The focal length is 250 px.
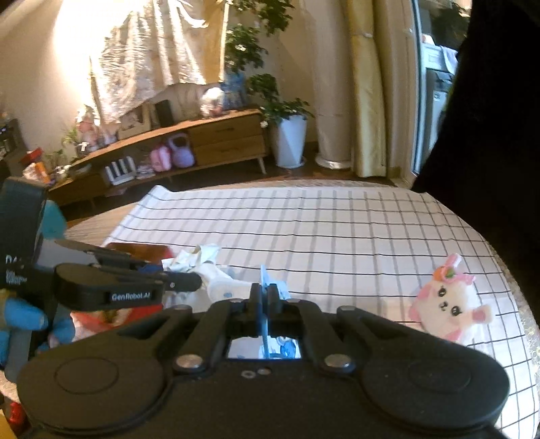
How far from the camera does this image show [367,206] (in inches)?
21.09

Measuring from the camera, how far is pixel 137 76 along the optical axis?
1.462m

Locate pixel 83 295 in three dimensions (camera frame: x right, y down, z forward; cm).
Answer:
(-12.0, 4.3, 13.0)

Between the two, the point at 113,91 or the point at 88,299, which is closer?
the point at 88,299

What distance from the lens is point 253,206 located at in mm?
603

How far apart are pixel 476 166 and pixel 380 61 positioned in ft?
3.839

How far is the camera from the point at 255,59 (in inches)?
56.61

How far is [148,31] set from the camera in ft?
4.152

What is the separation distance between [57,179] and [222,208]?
2269mm

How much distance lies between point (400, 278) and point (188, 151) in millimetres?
1678

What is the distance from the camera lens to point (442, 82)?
1094mm

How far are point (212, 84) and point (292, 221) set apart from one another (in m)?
1.627

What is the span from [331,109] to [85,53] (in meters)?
2.064

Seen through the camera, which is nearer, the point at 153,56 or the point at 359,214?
the point at 359,214

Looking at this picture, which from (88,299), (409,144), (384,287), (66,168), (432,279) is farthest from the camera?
(66,168)

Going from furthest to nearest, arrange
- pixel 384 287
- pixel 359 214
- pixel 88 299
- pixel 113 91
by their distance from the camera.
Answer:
pixel 113 91, pixel 359 214, pixel 384 287, pixel 88 299

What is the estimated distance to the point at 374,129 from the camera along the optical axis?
1.389 metres

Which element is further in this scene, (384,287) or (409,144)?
(409,144)

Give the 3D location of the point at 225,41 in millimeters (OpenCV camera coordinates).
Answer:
(-275, -1302, 1358)

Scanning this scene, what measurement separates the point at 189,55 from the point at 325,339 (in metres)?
1.967

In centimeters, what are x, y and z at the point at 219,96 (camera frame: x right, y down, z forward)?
(-32.4, -94.4, 157.9)

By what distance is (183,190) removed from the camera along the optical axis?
186.7 centimetres

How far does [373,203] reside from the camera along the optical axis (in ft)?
1.769
